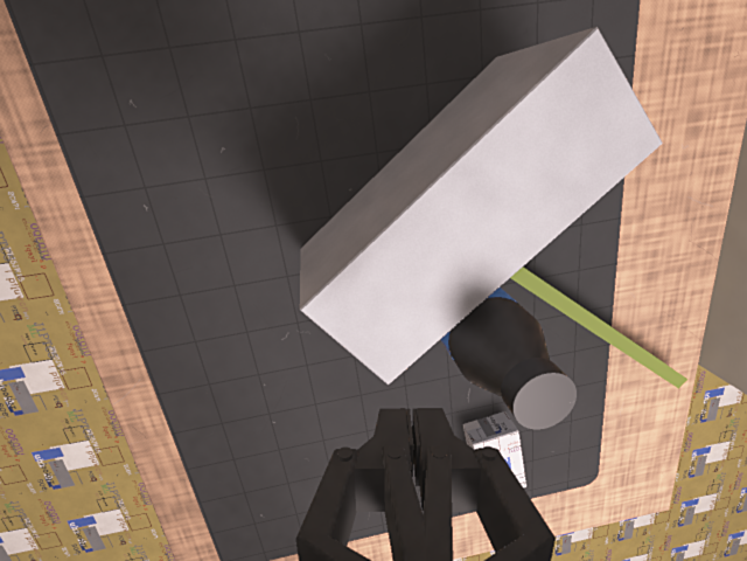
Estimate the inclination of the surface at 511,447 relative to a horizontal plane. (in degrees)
0

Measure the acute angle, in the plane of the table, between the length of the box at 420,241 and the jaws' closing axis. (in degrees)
42

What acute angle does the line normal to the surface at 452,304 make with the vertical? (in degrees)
0

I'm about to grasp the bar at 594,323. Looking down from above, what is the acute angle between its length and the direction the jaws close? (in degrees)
35

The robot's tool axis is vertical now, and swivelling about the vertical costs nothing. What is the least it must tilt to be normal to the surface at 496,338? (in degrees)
68

